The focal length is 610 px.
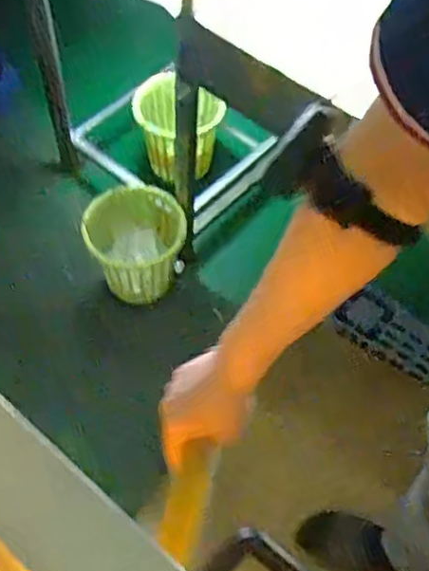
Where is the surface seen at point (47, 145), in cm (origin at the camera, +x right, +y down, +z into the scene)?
(-49.9, -40.9, 187.8)

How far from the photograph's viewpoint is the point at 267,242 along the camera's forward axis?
1936 mm

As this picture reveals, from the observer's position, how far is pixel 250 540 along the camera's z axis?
0.42 m

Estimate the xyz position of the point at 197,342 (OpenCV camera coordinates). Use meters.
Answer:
(-0.060, 0.207, 2.134)

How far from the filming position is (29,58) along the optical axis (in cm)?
162.1

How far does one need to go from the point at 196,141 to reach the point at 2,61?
0.53 meters

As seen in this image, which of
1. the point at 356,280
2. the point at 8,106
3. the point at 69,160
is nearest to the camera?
the point at 356,280

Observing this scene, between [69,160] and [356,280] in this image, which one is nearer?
[356,280]

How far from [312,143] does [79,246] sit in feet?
4.70

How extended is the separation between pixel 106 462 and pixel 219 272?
0.76 meters

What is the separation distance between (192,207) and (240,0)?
0.55 m

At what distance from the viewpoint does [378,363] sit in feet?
4.37

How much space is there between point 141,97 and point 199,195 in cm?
31.7

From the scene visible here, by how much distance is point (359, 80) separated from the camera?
191.4 centimetres

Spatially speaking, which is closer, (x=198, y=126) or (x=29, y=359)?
(x=198, y=126)

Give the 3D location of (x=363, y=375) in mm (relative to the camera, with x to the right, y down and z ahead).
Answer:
(326, 200, 1336)

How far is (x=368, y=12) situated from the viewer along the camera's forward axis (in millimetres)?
1759

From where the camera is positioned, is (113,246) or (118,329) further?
(118,329)

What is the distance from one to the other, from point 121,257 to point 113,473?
765mm

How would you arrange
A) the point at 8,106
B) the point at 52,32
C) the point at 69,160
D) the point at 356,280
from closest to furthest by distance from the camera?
the point at 356,280 < the point at 52,32 < the point at 8,106 < the point at 69,160

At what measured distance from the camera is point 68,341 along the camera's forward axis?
1925mm

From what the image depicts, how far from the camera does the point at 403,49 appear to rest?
35.0 centimetres

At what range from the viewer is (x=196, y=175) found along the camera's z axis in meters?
1.83
